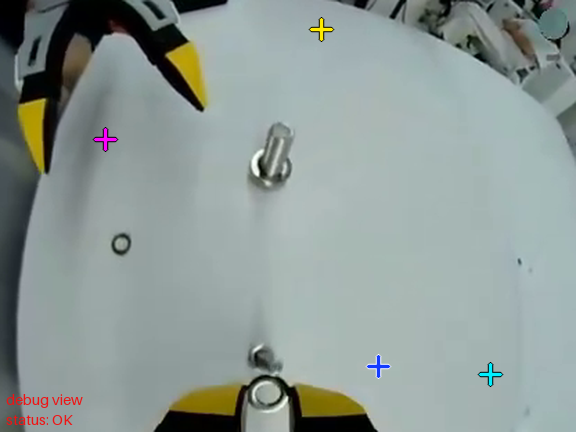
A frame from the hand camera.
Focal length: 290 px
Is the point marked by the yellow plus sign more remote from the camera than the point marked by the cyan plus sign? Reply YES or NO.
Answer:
YES
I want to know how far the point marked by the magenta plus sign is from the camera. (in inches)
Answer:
9.8 inches
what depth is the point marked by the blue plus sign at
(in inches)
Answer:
9.0 inches
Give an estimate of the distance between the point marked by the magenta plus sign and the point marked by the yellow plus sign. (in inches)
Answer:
13.6 inches
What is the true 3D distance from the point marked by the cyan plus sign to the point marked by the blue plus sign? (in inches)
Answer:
6.9 inches
